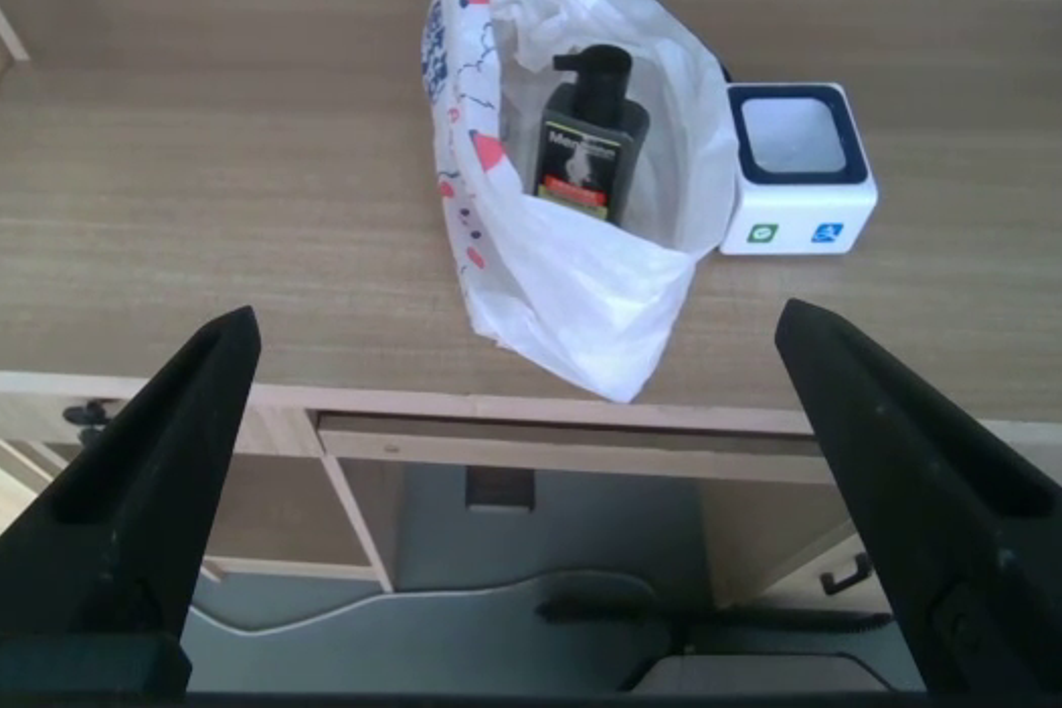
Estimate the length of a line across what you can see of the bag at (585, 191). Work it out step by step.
Physical size ≈ 18.9 cm
Endpoints: (439, 191), (733, 191)
Size in the image = 733 − 439 = 294 px
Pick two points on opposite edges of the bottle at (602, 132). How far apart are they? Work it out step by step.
Physical size ≈ 5.9 cm
Endpoints: (542, 120), (641, 140)
Size in the image = √((641 − 542)² + (140 − 120)²) = 101 px
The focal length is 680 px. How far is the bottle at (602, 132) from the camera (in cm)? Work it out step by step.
Depth = focal length × physical size / size in the image = 680 × 5.9 / 101 = 39.7 cm
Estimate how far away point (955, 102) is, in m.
0.55
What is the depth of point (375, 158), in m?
0.51
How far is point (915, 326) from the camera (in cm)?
43.1
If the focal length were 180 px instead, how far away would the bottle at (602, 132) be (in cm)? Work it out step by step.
Depth = focal length × physical size / size in the image = 180 × 5.9 / 101 = 10.5 cm
